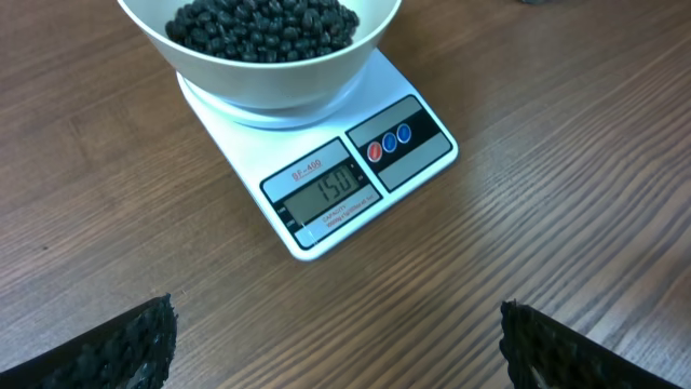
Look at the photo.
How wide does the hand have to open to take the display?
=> 2.0 centimeters.
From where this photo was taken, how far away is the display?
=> 24.2 centimeters.
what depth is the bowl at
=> 18.8 centimeters.
